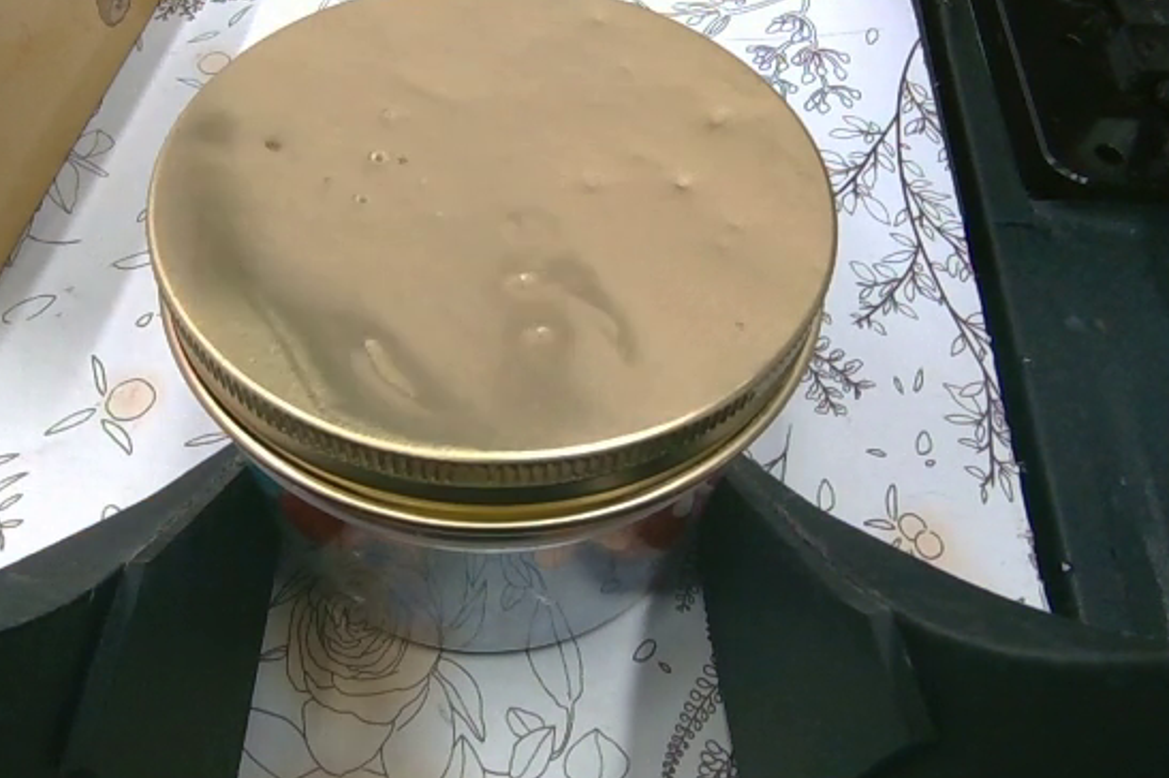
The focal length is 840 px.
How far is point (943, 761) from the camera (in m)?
0.07
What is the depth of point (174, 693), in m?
0.10
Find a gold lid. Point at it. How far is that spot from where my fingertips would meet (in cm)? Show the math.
Where the fingertips would meet: pixel (488, 457), depth ≈ 14.9 cm
Gold lid: pixel (492, 236), depth ≈ 9.5 cm
Ahead = object depth - fingertip depth = 9.5 - 14.9 = -5.4 cm
Right of the fingertips ≈ 0.1 cm
Down from the fingertips ≈ -3.2 cm
Distance = √(ahead² + right² + down²) = √((-5.4)² + 0.1² + (-3.2)²) = 6.3 cm
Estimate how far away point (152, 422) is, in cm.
15.8
